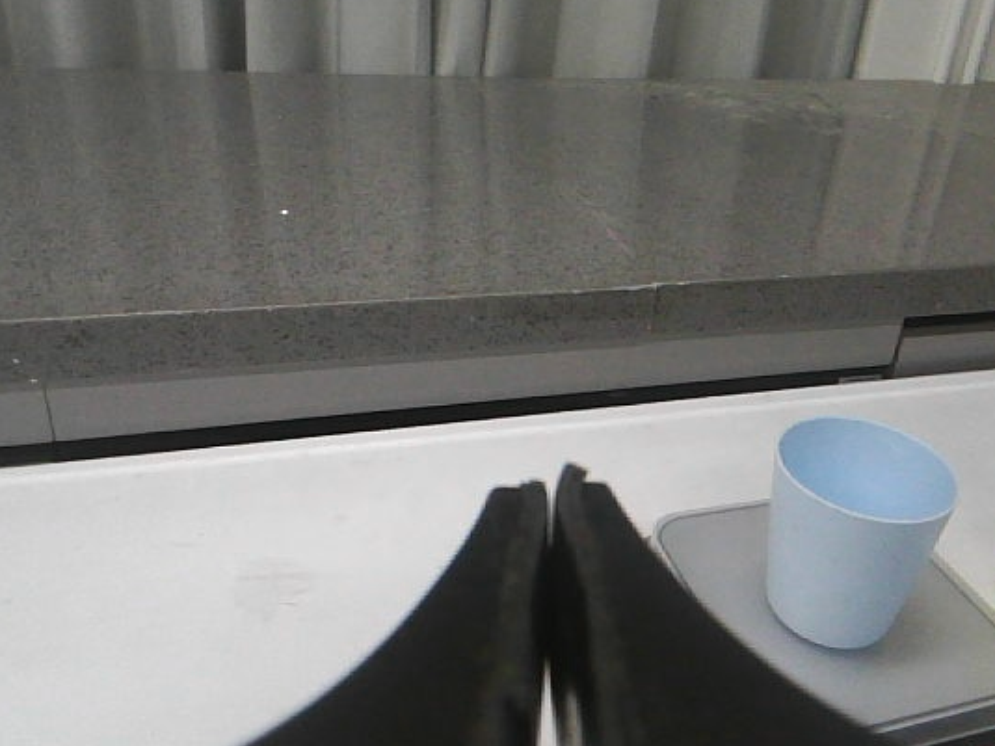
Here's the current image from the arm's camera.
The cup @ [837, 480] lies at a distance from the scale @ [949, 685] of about nine centimetres.
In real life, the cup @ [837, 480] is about ten centimetres long.
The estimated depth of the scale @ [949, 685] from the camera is thirty-nine centimetres.
